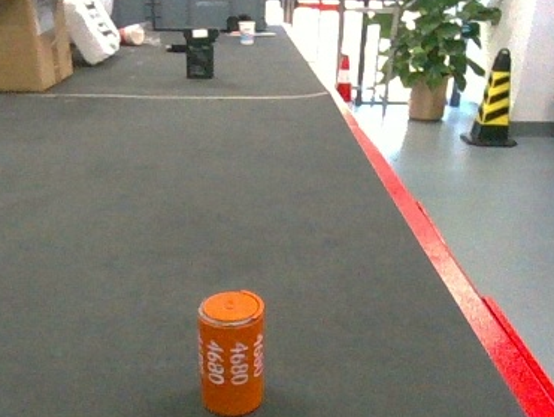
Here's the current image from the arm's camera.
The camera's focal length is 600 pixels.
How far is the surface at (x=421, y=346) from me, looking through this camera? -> about 50.1 centimeters
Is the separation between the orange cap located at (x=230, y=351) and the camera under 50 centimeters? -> yes
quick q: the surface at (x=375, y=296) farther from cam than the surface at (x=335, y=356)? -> yes
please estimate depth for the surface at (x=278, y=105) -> about 140.3 centimeters
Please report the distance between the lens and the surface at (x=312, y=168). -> about 96.7 centimeters
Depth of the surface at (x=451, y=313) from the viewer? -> about 55.4 centimeters
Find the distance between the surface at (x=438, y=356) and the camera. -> about 48.7 centimeters
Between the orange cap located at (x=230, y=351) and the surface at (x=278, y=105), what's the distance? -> about 107.0 centimeters
